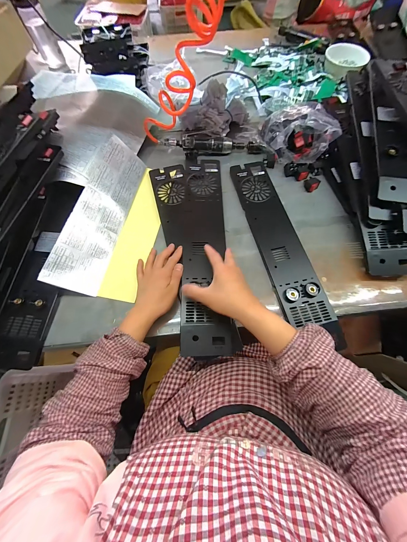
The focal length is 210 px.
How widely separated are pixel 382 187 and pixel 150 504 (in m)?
0.643

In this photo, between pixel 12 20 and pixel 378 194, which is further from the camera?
pixel 12 20

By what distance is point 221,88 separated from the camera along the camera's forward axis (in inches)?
23.55

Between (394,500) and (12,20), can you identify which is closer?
(394,500)

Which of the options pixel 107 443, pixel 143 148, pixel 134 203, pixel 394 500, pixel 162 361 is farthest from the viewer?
pixel 143 148

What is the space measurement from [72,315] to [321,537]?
1.546ft

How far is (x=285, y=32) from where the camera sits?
2.815ft

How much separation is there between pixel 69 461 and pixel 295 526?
0.814 feet

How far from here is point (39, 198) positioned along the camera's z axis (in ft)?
1.587

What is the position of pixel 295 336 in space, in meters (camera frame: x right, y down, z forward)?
(0.127, 0.091, 0.292)

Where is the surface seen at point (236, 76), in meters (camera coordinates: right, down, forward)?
(0.103, -0.601, 0.654)

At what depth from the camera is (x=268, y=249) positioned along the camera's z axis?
487 millimetres

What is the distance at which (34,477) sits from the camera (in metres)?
0.237

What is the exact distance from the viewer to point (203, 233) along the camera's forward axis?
48.8 cm

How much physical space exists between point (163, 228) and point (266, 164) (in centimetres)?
34.6

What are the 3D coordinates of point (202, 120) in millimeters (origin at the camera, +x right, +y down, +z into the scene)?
(-4, -462, 650)

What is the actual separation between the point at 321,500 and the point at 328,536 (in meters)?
0.027

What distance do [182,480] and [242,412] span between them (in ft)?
0.500

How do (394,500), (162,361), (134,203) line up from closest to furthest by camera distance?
(394,500) < (162,361) < (134,203)

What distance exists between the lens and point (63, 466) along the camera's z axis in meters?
0.246

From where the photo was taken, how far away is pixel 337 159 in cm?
56.6

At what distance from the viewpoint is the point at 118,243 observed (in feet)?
1.636

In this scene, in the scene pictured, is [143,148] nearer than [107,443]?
No
